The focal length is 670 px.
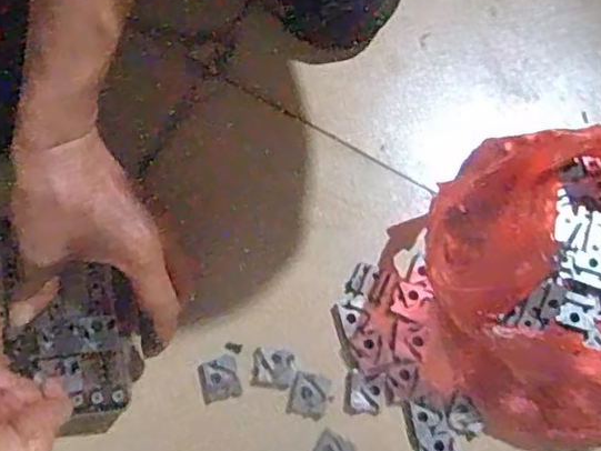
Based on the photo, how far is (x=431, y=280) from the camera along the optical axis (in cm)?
48.5

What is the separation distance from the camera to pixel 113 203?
37.2 cm

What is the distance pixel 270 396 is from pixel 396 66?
0.882ft

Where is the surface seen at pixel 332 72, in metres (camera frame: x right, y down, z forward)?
(0.025, -0.120, 0.519)

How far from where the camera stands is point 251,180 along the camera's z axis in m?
0.504

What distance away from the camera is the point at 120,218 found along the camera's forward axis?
37.3 cm

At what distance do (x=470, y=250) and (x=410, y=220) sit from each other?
47 mm

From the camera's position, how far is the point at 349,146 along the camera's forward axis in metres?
0.511

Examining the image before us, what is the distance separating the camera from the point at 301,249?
490 mm

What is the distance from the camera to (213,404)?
0.452 metres

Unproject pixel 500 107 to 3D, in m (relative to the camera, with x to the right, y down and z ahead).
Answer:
(0.155, -0.093, 0.530)

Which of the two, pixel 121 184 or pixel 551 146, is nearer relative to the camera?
pixel 121 184

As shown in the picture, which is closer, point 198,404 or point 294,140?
point 198,404

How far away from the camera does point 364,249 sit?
488mm

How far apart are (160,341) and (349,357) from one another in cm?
13.3

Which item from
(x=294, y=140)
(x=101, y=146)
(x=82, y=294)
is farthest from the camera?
(x=294, y=140)

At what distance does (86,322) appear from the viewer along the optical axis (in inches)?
16.38

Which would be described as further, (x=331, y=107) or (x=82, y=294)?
(x=331, y=107)

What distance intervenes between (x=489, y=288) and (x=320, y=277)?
0.375ft

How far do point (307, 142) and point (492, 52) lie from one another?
16.9 centimetres

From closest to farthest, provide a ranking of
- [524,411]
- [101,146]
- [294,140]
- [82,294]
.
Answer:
[101,146], [82,294], [524,411], [294,140]

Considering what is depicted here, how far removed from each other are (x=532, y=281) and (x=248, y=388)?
0.652ft

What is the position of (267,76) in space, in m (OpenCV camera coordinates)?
(-0.026, -0.117, 0.515)
